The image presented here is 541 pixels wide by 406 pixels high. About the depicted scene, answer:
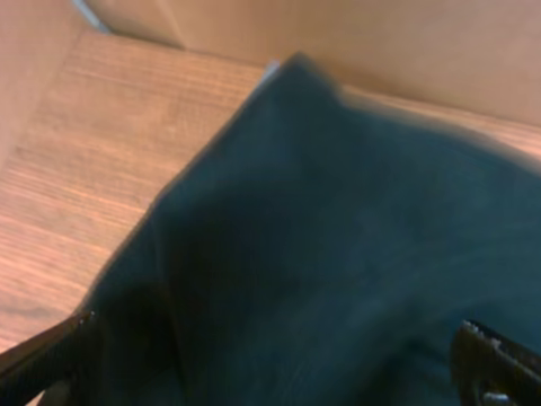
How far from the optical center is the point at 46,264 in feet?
0.982

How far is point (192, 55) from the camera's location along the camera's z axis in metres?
0.349

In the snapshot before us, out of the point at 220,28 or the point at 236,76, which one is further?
the point at 236,76

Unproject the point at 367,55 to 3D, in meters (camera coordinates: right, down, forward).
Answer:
(0.074, -0.112, 0.275)

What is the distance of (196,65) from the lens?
345mm

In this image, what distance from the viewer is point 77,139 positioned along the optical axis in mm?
335

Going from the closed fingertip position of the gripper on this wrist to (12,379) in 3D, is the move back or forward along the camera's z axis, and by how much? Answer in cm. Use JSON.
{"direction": "back", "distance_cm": 3.0}

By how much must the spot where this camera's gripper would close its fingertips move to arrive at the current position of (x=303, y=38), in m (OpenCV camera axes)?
(0.024, -0.160, 0.185)

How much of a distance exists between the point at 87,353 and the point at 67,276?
0.778ft

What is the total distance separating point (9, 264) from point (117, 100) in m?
0.167

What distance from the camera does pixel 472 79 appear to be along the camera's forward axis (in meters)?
0.262

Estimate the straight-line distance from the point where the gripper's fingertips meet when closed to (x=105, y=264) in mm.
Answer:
238

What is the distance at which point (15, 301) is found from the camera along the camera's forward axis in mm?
292

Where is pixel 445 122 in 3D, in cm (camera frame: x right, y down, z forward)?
(14.6, -6.7, 30.0)

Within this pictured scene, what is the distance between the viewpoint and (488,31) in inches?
8.53

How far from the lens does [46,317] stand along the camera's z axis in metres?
0.285

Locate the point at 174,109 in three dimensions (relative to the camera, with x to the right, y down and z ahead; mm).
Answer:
(-87, -84, 332)

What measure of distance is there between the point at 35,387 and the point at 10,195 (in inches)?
12.39

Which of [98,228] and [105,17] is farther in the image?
[105,17]

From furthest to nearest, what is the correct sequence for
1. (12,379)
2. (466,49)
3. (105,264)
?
(105,264) → (466,49) → (12,379)

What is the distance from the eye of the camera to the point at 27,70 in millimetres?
331

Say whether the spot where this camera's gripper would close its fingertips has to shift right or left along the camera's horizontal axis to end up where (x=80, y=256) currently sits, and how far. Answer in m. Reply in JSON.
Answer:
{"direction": "left", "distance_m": 0.155}

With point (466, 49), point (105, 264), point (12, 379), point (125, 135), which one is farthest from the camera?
point (125, 135)

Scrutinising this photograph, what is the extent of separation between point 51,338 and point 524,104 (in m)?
0.322

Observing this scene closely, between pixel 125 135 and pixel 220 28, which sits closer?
pixel 220 28

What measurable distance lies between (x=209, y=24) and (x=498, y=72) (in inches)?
8.78

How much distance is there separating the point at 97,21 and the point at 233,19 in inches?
6.49
